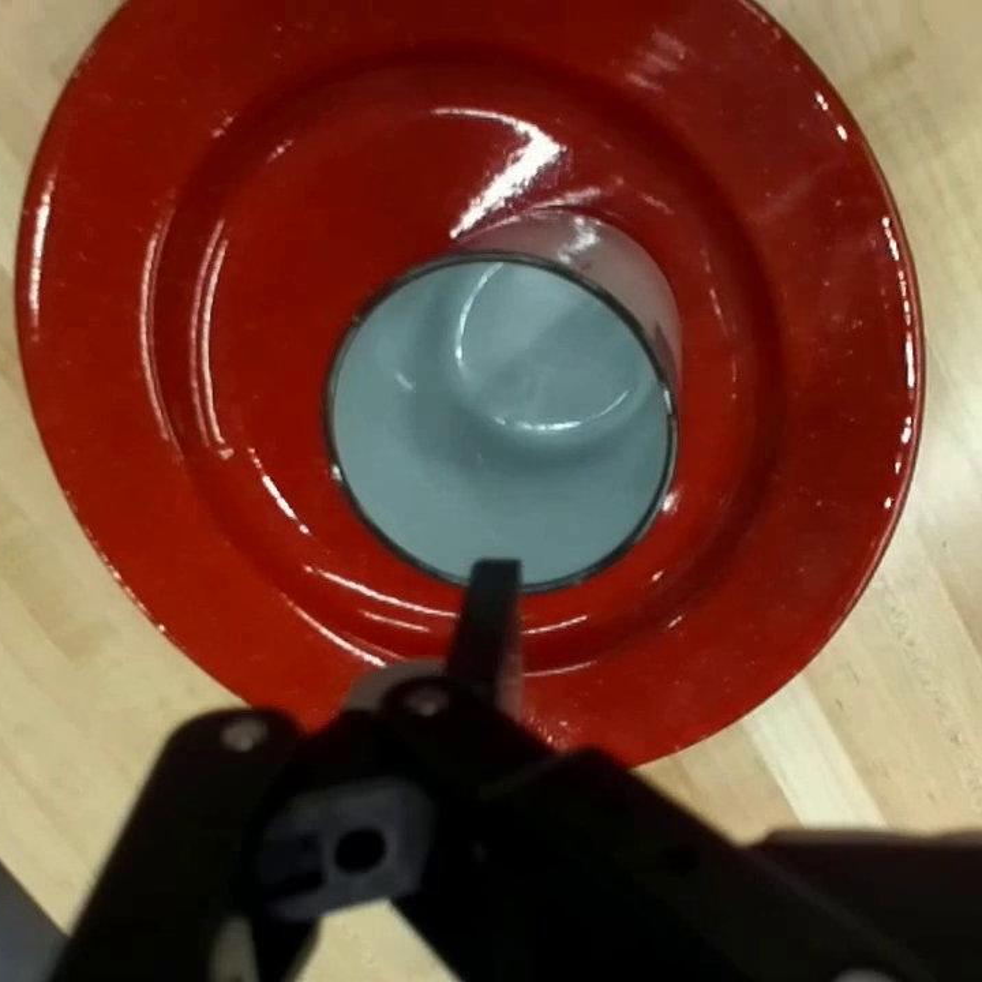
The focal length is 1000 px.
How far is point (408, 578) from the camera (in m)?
0.33
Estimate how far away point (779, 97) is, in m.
0.24
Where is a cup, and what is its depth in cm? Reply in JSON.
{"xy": [502, 438], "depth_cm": 29.3}
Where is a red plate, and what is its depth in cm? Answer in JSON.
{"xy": [108, 274], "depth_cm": 28.6}
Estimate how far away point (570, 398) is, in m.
0.29
